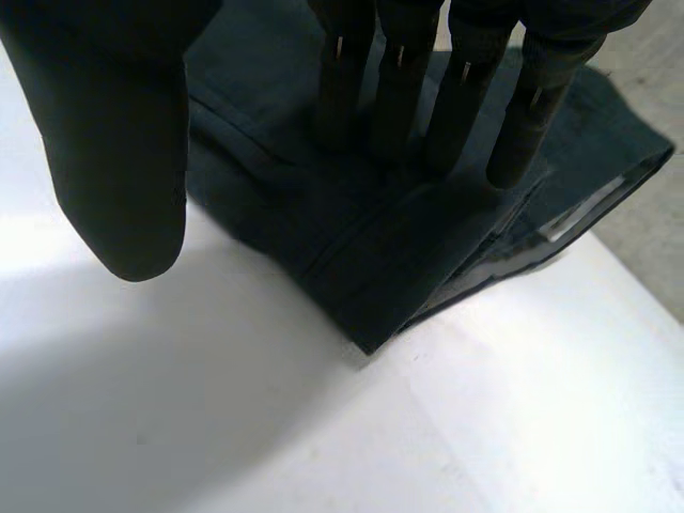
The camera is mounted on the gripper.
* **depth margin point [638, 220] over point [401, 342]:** 31cm.
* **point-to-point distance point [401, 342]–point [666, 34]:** 55cm.
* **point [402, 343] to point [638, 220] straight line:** 49cm.
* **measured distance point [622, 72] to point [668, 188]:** 16cm.
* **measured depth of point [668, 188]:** 54cm.
